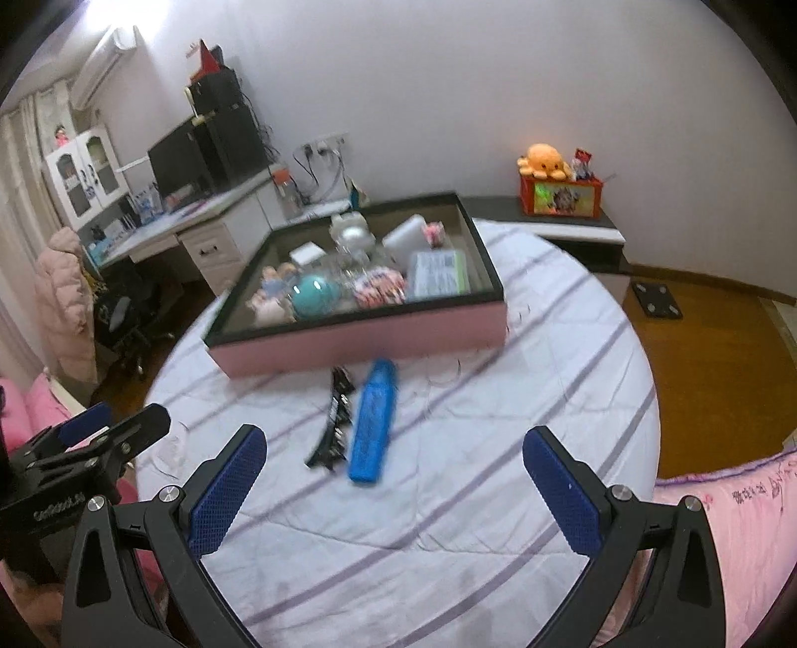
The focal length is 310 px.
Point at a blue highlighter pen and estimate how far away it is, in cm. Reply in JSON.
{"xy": [377, 401], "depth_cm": 22.9}
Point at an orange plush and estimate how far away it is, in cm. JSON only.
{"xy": [543, 163], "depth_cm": 87.7}
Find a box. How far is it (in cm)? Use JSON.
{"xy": [541, 196], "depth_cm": 96.7}
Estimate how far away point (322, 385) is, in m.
0.264
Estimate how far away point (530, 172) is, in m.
0.922
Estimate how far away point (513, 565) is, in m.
0.133
